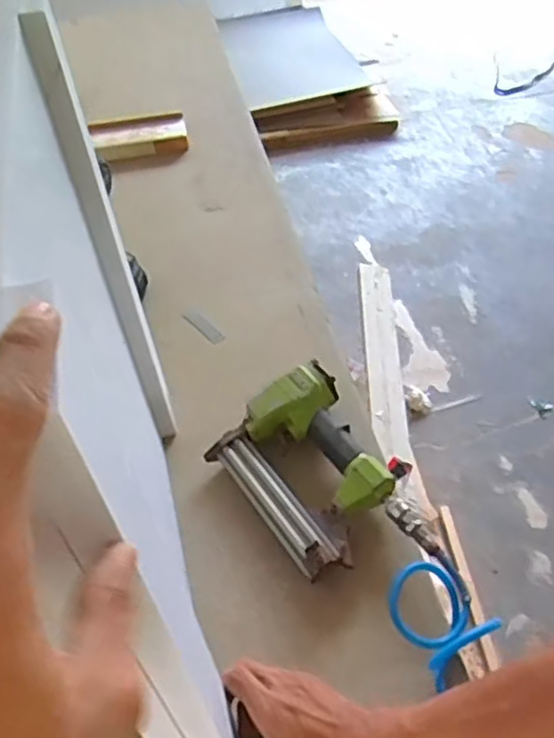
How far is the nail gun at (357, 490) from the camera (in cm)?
74.9
